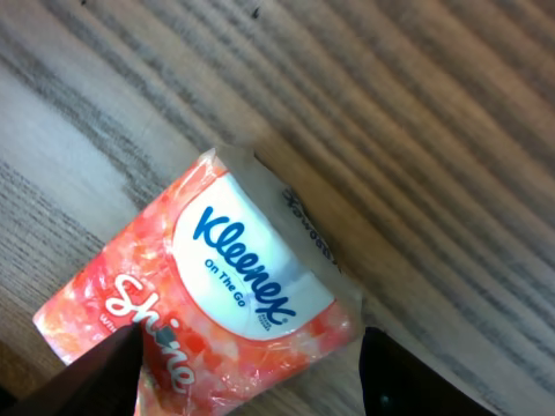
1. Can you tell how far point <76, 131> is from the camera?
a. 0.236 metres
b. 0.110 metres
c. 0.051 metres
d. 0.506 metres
b
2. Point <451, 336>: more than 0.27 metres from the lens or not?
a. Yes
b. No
b
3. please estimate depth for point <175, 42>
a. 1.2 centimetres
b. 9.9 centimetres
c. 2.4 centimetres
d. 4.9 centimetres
b
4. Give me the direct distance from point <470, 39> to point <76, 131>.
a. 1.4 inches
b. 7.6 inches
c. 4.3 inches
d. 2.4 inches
c
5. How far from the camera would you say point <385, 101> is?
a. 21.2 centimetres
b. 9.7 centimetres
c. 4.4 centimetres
b
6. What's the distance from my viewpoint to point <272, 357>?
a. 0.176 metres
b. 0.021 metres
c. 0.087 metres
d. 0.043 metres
c
